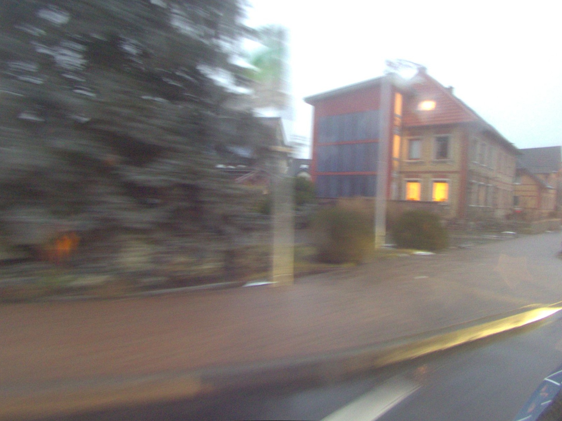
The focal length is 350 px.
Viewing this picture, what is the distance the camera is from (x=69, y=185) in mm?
6339

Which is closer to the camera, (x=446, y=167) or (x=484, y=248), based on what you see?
(x=484, y=248)

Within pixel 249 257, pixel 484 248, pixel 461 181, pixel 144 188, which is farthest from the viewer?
pixel 461 181

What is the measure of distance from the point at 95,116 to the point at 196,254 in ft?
10.3

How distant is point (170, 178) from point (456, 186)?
73.2 ft

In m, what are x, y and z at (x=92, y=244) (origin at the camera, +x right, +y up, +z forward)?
(-3.63, -0.63, 6.68)

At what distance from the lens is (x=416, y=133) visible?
25413 mm

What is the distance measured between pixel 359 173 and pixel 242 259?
19708mm

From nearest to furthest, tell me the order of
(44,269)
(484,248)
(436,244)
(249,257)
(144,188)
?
(44,269) < (249,257) < (144,188) < (436,244) < (484,248)

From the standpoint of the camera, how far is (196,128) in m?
7.85

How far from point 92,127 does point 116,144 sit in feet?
4.67

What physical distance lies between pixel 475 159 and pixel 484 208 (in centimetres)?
452

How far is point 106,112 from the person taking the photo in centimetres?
585

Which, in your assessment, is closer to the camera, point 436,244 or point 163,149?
point 163,149

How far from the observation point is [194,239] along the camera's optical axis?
7.49 metres

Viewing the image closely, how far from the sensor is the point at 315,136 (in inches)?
1087

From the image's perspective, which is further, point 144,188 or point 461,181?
point 461,181

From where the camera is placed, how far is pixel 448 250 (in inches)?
426

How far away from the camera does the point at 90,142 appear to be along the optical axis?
6127mm

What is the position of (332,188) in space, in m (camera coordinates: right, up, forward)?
(3.93, 1.64, 26.70)

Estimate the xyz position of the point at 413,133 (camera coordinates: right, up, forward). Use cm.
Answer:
(969, 544, 2550)

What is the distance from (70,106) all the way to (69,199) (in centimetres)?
160

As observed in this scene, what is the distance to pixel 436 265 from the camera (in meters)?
8.14
